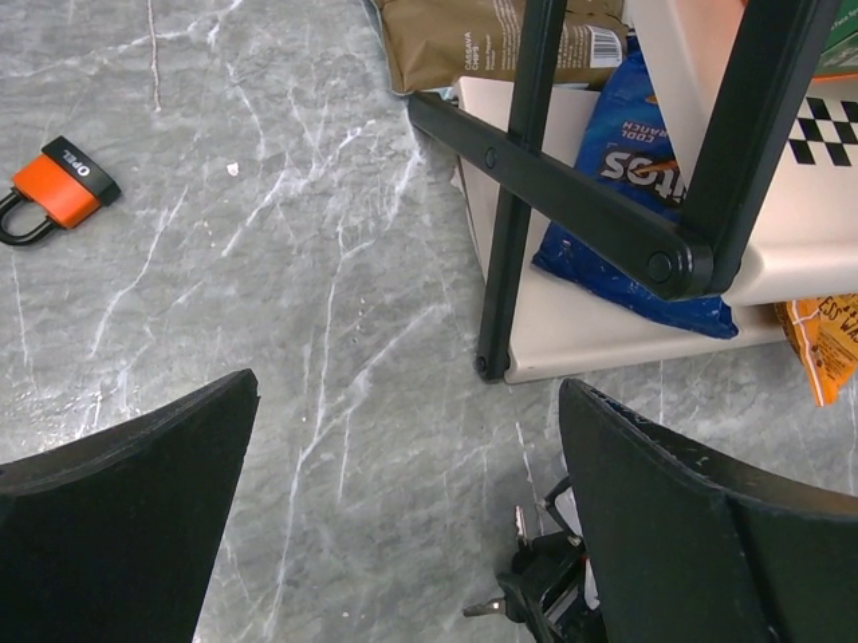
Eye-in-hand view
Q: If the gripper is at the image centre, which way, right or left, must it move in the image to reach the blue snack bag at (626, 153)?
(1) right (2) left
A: 1
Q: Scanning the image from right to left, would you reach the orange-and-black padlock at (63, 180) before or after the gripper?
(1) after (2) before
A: 1
